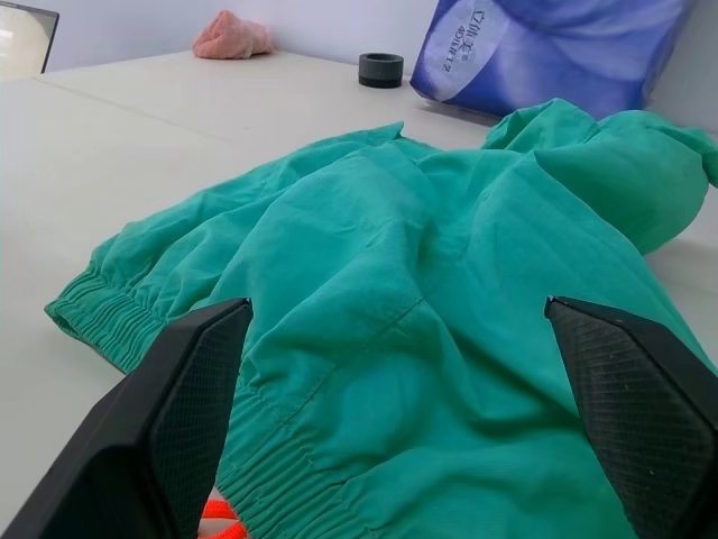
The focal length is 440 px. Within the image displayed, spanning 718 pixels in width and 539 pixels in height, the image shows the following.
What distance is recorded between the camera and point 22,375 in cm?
17.8

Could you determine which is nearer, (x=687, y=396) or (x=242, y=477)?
(x=687, y=396)

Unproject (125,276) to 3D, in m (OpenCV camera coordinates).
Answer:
(-0.108, 0.003, 0.209)

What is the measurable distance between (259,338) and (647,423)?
0.357 ft

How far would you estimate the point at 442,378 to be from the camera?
0.479 feet

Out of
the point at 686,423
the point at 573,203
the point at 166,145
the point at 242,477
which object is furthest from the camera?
the point at 166,145

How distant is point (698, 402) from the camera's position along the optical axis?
60 millimetres

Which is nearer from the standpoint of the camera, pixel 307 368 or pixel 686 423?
pixel 686 423

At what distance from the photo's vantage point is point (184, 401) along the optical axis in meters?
0.067

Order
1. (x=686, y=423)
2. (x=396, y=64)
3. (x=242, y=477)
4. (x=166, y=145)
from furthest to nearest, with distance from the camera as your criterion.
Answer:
1. (x=396, y=64)
2. (x=166, y=145)
3. (x=242, y=477)
4. (x=686, y=423)

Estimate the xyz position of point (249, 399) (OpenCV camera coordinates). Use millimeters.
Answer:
(-32, 41, 138)

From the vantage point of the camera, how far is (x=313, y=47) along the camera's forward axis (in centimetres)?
70.8

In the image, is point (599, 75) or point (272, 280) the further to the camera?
point (599, 75)

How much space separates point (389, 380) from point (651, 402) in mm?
83

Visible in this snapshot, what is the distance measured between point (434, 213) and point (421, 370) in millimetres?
87

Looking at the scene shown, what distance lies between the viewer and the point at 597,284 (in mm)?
154

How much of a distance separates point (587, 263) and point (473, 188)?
0.252 ft

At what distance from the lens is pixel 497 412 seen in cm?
14.1

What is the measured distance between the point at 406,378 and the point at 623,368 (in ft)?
0.249

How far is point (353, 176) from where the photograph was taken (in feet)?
0.684

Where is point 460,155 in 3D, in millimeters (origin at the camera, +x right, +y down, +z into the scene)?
(60, -63, 246)

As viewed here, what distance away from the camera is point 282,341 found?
0.141m

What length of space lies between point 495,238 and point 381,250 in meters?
0.048
